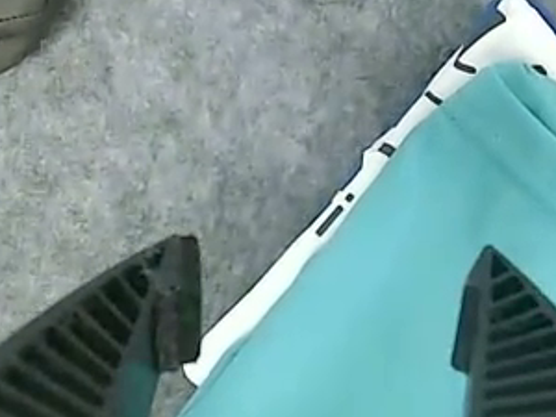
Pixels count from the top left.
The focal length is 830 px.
What's the z-distance of the spot at pixel [454, 193] from the camera, in mm? A rough figure will do. Leave out the unit. 255
What's the z-distance of the white shirt at [282, 286] from the camera, in mm? A rough figure will do. Leave out the unit. 269
how far away is the spot at pixel [101, 384] from the camera in this shot
(Unit: mm) A rough figure will do. Leave out the unit. 102
Checking: how far is the white shirt at [282, 286] from the teal shirt at [391, 404], in mm? A rough figure will do. Leave out the unit. 49
Is the spot at pixel [175, 408] more distant from the camera than 200 millimetres? Return a boolean. true
